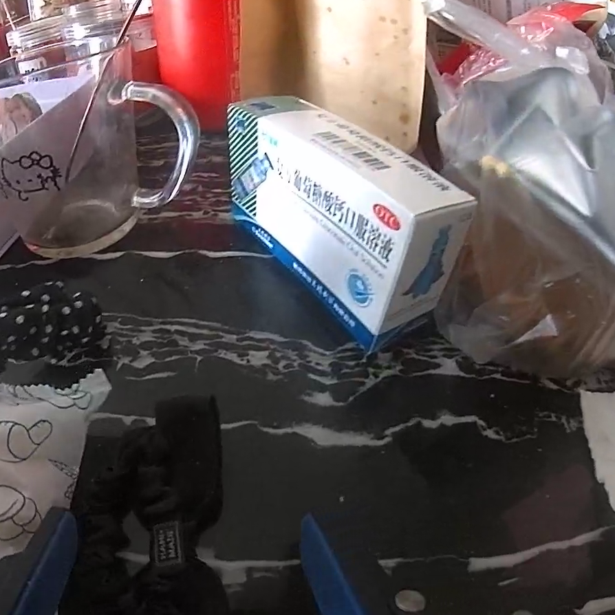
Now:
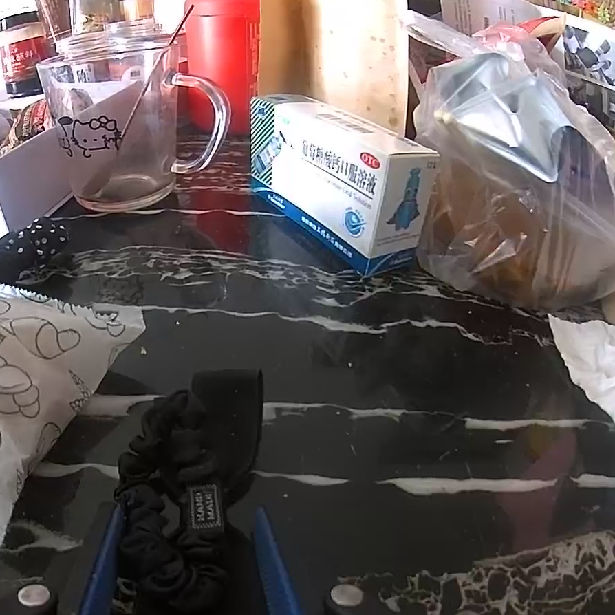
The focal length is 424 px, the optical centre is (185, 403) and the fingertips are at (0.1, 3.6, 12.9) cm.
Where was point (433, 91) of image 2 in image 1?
[476, 114]
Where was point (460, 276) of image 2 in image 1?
[485, 350]
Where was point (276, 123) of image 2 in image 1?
[261, 142]
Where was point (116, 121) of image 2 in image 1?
[52, 156]
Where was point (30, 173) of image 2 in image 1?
out of view
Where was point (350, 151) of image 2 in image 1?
[359, 199]
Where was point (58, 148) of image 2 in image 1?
out of view
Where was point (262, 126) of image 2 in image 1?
[243, 143]
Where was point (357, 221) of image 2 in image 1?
[363, 288]
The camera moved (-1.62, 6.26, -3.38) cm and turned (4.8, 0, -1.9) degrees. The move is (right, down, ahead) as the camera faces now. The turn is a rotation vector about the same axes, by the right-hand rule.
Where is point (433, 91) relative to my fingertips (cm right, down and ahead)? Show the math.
In image 1: (476, 114)
Lens distortion: too large to triangulate
Depth by eye ~ 14.3 cm
Right of the camera ~ 12.6 cm
Down from the camera ~ -15.9 cm
From the fingertips = (right, down, depth) - fingertips = (12.6, -15.9, 14.3) - (0.1, 3.6, 12.9) = (12.5, -19.5, 1.4) cm
Is that point where the fingertips would close? no
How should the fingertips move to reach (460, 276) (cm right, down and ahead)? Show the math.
In image 1: (485, 350)
Lens distortion: too large to triangulate
Depth by eye ~ 19.0 cm
Right of the camera ~ 15.2 cm
Down from the camera ~ -7.0 cm
From the fingertips = (right, down, depth) - fingertips = (15.2, -7.0, 19.0) - (0.1, 3.6, 12.9) = (15.1, -10.6, 6.1) cm
Is that point where the fingertips would close? no
